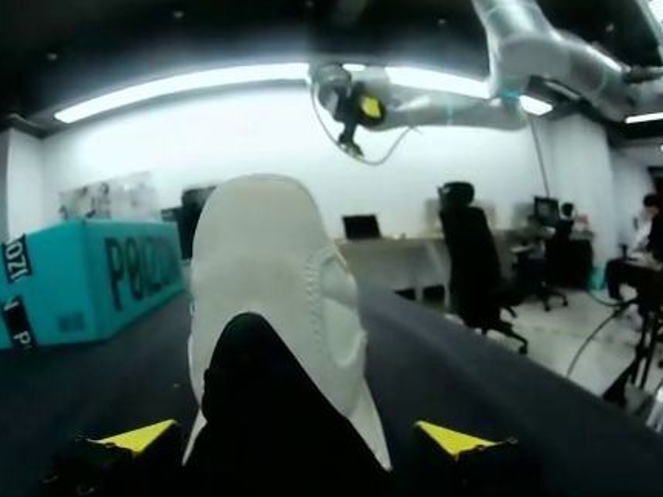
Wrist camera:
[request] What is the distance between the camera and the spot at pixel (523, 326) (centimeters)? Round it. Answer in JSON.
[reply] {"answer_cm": 231}
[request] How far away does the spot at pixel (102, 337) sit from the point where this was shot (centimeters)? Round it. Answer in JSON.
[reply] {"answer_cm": 32}
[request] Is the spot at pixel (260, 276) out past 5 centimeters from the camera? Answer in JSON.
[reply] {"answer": true}
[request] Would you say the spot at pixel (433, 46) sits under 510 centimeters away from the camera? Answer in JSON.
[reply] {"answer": true}
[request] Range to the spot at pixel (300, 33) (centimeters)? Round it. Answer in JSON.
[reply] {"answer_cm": 295}
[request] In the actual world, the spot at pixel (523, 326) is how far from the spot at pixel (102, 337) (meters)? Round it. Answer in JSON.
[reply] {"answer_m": 2.79}
